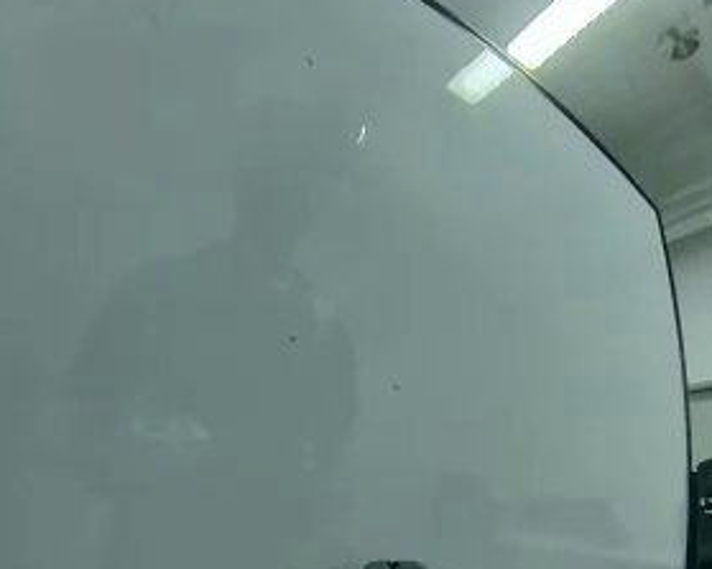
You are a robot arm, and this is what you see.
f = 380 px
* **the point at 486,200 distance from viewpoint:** 0.345 meters
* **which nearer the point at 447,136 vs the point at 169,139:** The point at 169,139
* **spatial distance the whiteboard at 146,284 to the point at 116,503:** 0.109 meters
